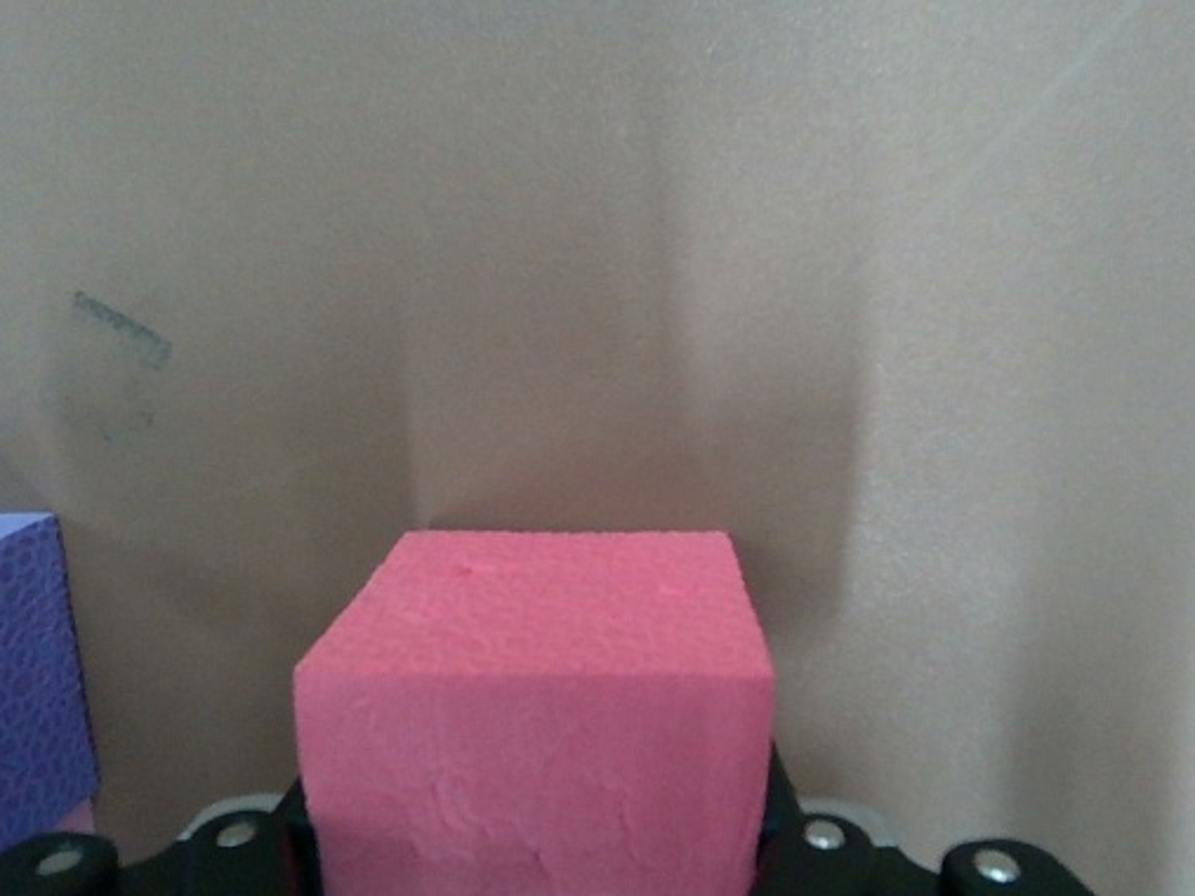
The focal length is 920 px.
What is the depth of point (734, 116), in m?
0.151
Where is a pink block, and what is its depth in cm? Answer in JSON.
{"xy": [536, 710], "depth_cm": 11.1}
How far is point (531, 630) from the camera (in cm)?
12.2
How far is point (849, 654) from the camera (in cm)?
16.9
